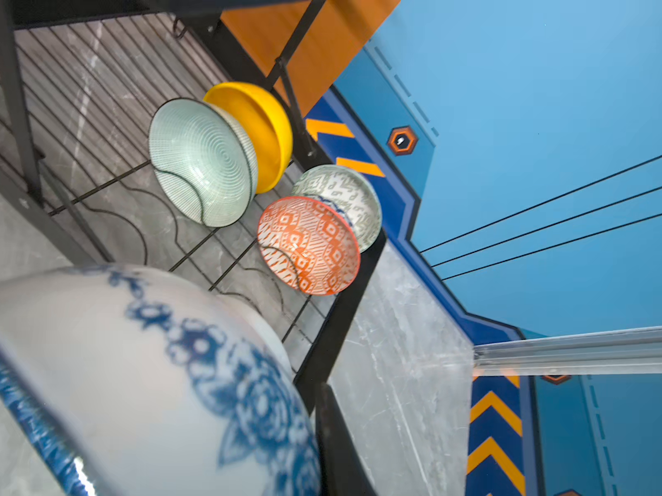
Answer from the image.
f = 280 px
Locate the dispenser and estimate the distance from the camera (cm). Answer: I can't spot any dispenser.
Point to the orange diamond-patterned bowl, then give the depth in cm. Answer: [306, 245], 34.8 cm
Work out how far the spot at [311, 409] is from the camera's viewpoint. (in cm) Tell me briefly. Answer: Depth: 23.5 cm.
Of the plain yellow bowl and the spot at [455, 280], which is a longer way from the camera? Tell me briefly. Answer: the spot at [455, 280]
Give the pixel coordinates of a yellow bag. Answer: There isn't a yellow bag in this view.
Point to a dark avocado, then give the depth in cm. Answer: This photo doesn't show any dark avocado.
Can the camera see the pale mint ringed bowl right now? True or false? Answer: true
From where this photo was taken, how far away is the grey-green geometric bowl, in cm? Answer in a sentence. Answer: It's about 36.4 cm away.
